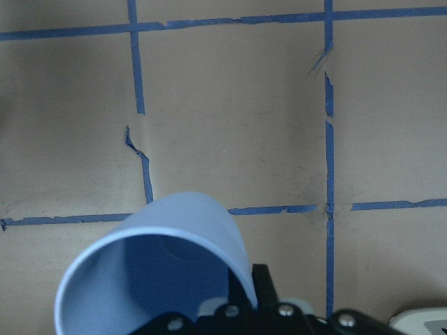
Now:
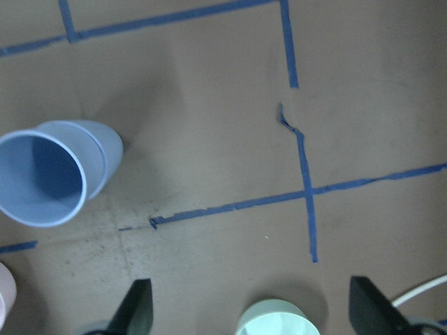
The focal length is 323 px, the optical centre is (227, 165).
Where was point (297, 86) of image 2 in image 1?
[143, 113]
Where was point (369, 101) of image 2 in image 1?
[211, 136]
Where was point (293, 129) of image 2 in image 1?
[139, 152]
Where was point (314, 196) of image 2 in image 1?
hidden
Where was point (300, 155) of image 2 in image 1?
[144, 178]
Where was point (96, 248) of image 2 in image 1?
out of view
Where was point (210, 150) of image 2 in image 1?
[60, 162]
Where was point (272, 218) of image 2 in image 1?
hidden
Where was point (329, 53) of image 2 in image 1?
[174, 87]
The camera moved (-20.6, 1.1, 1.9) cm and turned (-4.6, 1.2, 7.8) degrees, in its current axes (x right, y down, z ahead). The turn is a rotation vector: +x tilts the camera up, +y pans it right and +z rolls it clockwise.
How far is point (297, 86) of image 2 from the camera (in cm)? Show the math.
Match in image 1: (143, 113)
Lens distortion: small
With the camera's turn undone = (143, 113) rotated by (4.6, -1.2, -7.8) degrees = (126, 98)
Shift in x = 126 - 297 = -171 px
Pixels from centre = 126 - 227 = -101 px
Depth = (focal length * move right - pixels from centre * move ahead) / shift = (323 * (-20.6) - (-101) * 1.9) / (-171) = (-6653.8 - (-191.9)) / (-171) = -6461.9 / (-171) = 37.8 cm
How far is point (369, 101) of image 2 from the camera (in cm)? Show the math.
Match in image 1: (211, 136)
Lens distortion: small
With the camera's turn undone = (211, 136) rotated by (4.6, -1.2, -7.8) degrees = (198, 113)
Shift in x = 198 - 369 = -171 px
Pixels from centre = 198 - 227 = -29 px
Depth = (focal length * move right - pixels from centre * move ahead) / shift = (323 * (-20.6) - (-29) * 1.9) / (-171) = (-6653.8 - (-55.1)) / (-171) = -6598.7 / (-171) = 38.6 cm
